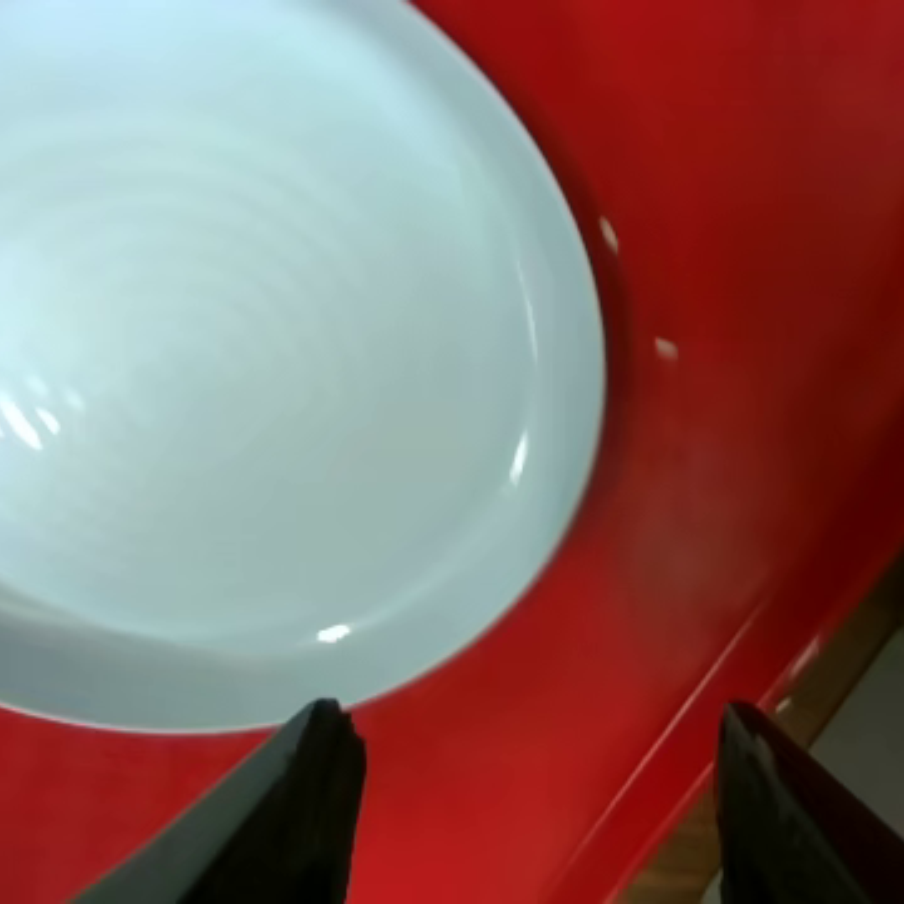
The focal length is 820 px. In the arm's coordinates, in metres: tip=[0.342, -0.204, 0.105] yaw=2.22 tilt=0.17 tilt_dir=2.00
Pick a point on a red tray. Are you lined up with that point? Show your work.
Red tray: pixel (875, 166)
Going straight down, the gripper lands at: (455, 375)
Gap right in the picture ≈ 0.096 m
Gap up in the picture ≈ 0.045 m
Picture right, in the arm's axes = (cos(yaw), sin(yaw)) = (cos(2.22), sin(2.22)) = (-0.605, 0.797)
Picture up, in the arm's axes = (-sin(yaw), cos(yaw)) = (-0.797, -0.605)
Move = gap right * picture right + gap up * picture up = 0.096 * (-0.605, 0.797) + 0.045 * (-0.797, -0.605) = (-0.094, 0.049) m
Target = tip + move = (0.342, -0.204) + (-0.094, 0.049) = (0.248, -0.155) m
Length of the move = sqrt((-0.094)^2 + 0.049^2) = 0.106 m
Lined up (within 0.02 m)? 0.106 >= 0.02, so no
